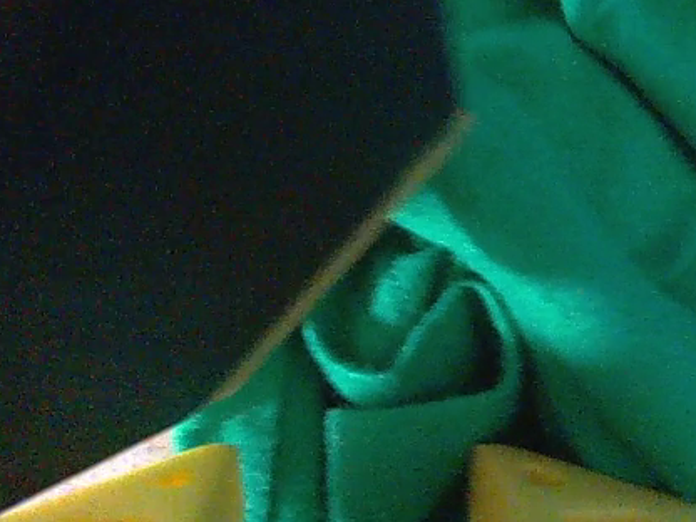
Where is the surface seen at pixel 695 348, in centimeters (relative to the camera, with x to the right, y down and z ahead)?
(4.6, 1.2, 8.6)

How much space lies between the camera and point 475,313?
10.0 cm

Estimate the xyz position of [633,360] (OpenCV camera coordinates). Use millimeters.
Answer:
(36, 13, 83)

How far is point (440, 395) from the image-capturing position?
0.099m

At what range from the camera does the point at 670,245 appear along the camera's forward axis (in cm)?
13.4

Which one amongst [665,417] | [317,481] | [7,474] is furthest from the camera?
[317,481]

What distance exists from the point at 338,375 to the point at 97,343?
0.202 ft

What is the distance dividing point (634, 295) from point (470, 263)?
0.023 m

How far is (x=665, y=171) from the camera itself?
134 millimetres

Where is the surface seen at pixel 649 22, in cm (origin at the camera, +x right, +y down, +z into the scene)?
(6.2, -4.9, 13.2)

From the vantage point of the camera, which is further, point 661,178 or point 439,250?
point 661,178

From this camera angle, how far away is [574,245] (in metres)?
0.097

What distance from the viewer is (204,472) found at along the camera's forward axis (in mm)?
81

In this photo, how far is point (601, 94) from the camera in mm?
134

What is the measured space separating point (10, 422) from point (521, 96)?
0.117m

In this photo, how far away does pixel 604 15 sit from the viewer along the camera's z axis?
0.131m

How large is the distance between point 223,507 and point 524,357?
0.151 ft

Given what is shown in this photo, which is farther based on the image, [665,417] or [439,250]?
[439,250]

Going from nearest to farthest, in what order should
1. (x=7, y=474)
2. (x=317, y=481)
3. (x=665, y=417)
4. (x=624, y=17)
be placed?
1. (x=7, y=474)
2. (x=665, y=417)
3. (x=317, y=481)
4. (x=624, y=17)

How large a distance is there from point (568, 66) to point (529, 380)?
7.2cm

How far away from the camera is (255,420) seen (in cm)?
10.2

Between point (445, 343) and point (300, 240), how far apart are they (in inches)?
2.20

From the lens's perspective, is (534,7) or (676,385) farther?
(534,7)
